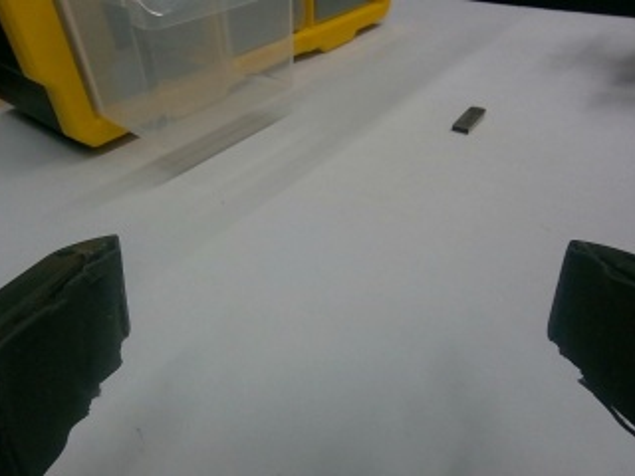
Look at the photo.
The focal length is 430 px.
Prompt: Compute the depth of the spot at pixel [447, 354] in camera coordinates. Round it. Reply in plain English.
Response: 17 centimetres from the camera.

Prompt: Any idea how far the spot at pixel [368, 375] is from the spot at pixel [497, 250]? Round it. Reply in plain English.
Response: Somewhere around 10 centimetres.

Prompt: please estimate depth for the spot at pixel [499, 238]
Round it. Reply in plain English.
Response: Somewhere near 22 centimetres.

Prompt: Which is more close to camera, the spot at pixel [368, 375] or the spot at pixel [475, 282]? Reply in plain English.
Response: The closer one is the spot at pixel [368, 375].

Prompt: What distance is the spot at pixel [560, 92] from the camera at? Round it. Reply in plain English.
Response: Depth: 35 centimetres.

